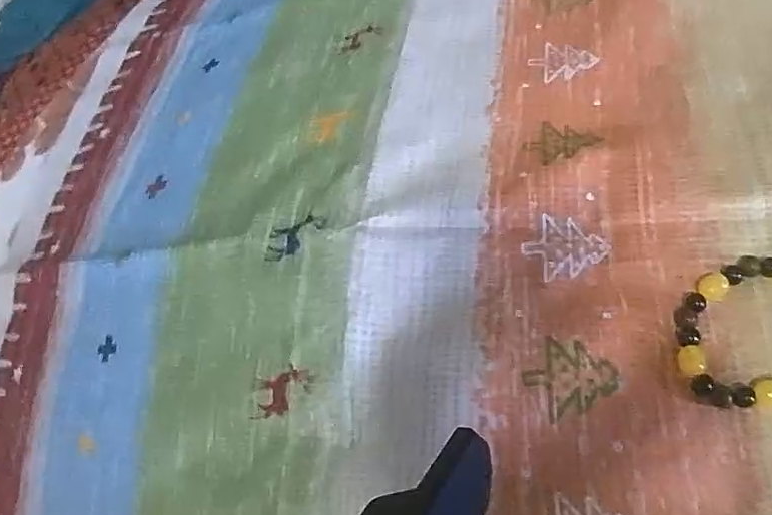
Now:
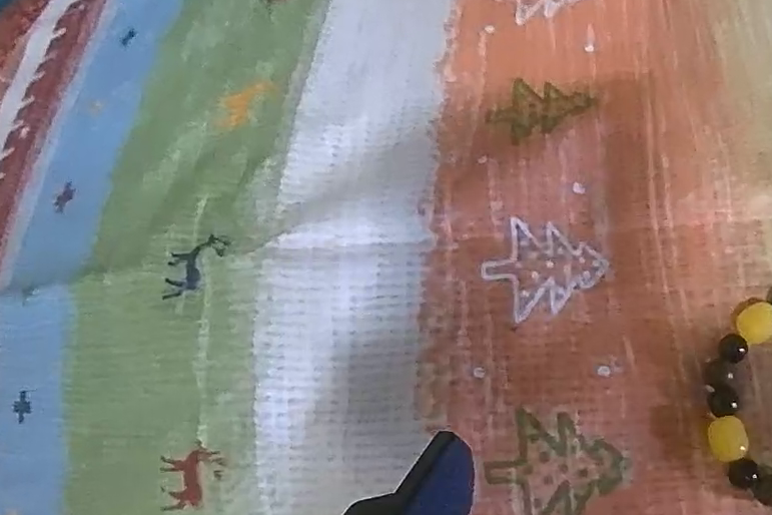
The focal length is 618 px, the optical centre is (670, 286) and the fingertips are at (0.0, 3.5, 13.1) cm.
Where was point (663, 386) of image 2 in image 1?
[646, 326]
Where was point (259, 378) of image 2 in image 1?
[351, 315]
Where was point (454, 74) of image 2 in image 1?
[498, 116]
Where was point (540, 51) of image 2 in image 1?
[561, 103]
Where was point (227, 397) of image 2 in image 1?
[321, 329]
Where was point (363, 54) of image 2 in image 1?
[429, 96]
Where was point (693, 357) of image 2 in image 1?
[667, 308]
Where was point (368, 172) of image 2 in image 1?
[437, 179]
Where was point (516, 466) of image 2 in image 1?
[543, 373]
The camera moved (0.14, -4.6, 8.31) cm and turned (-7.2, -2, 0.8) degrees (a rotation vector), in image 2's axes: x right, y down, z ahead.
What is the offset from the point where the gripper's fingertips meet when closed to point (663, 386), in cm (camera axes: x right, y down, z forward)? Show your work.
Match in image 1: (646, 326)
Lens distortion: small
With the camera's turn undone = (646, 326) rotated by (7.2, 2, -0.8) degrees = (668, 248)
Disparity in y = 248 - 386 = -138 px
Pixels from centre = 248 - 286 = -38 px
Depth = (focal length * move down - pixels from centre * move ahead) / disparity = (618 * (-4.6) - (-38) * 8.31) / (-138) = (-2842.8 - (-315.78)) / (-138) = -2527.02 / (-138) = 18.3 cm
Right of the camera = (x - centre x) * depth / focal length = (663 - 670) * 18.3 / 618 = -0.2 cm
Down from the camera = (y - centre y) * depth / focal length = (386 - 286) * 18.3 / 618 = 3.0 cm
Offset = (right, down, depth) - fingertips = (-0.2, 3.0, 18.3) - (0.0, 3.5, 13.1) = (-0.2, -0.5, 5.2) cm
If I closed now, would that point be between the fingertips? no
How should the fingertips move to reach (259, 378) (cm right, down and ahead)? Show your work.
Match in image 1: (351, 315)
Lens distortion: too large to triangulate
Depth ≈ 17.0 cm
Right of the camera ≈ -13.6 cm
Down from the camera ≈ 3.0 cm
Offset = (right, down, depth) - fingertips = (-13.6, 3.0, 17.0) - (0.0, 3.5, 13.1) = (-13.6, -0.5, 3.9) cm
If I closed now, would that point be between the fingertips? no
